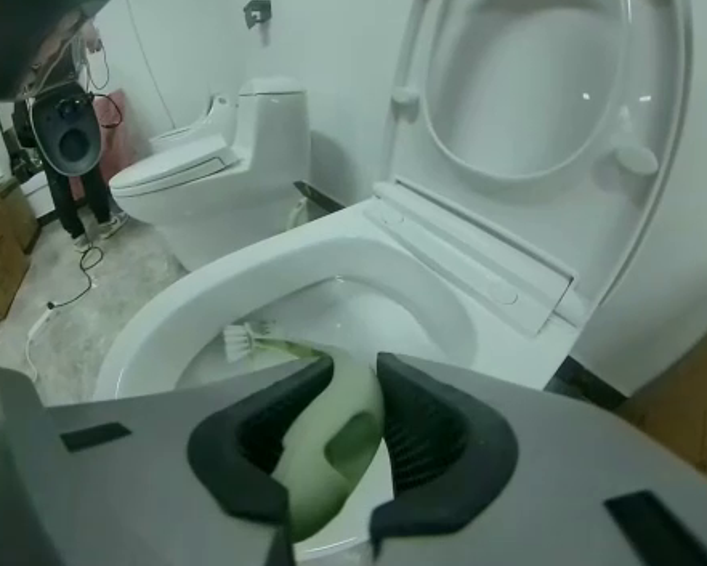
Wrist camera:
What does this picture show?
A gripper holds a green-handled brush over an open white toilet, with another toilet and a person standing in the background.

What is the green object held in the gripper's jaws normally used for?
Scrubbing and cleaning

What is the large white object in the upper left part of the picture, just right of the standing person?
It is a white toilet with its lid closed.

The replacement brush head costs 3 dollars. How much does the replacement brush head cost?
The replacement brush head costs 3 dollars.

Estimate depth: the bowl near <169, 303>.
roughly 25.5 cm

